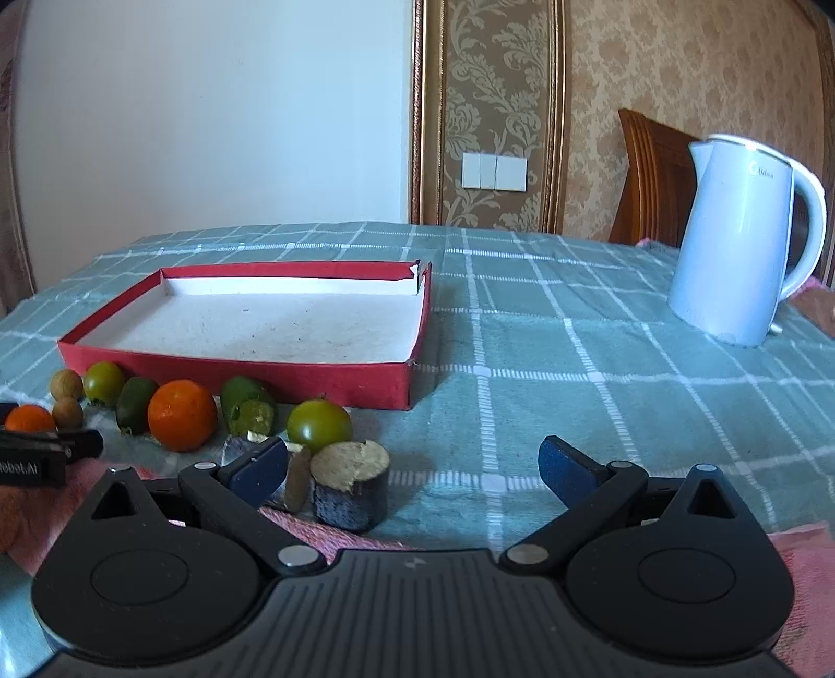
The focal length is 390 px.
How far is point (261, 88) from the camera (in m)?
0.755
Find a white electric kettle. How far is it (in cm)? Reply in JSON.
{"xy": [729, 281], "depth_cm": 32.0}
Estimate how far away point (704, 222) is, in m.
0.335
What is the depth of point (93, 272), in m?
0.516
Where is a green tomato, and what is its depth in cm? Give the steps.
Pixel: (317, 424)
Endpoints: (287, 435), (347, 413)
Apparent size = √((347 - 287)² + (435 - 413)²) = 64 px
Real size ≈ 3.4 cm
Distance = focal length · real size / apparent size = 390 · 3.4 / 64 = 20.7 cm
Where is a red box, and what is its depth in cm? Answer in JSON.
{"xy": [340, 330], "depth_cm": 33.0}
